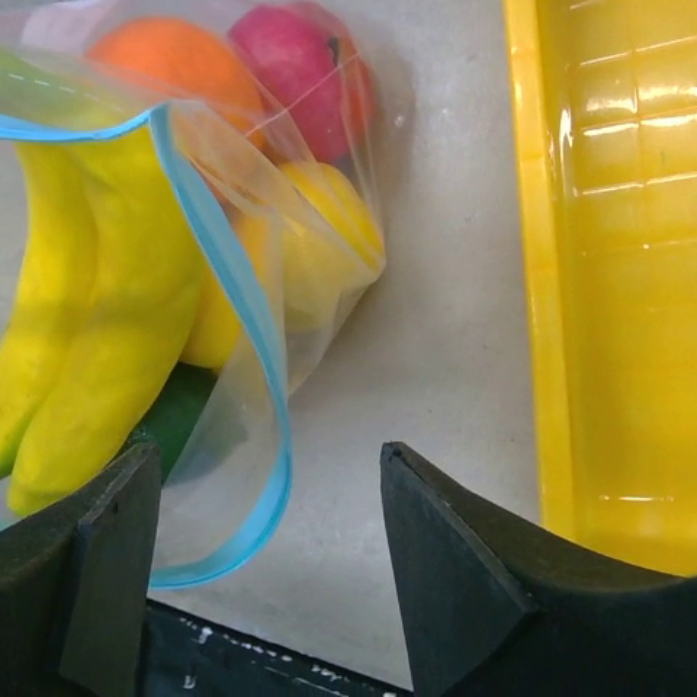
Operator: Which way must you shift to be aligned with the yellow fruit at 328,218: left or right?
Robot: Right, as far as I can tell.
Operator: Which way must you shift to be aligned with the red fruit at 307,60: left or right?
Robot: Right, as far as I can tell.
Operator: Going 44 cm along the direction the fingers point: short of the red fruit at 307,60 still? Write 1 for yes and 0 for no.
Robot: 0
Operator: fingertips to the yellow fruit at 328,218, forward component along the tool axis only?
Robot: 126 mm in the pointing direction.
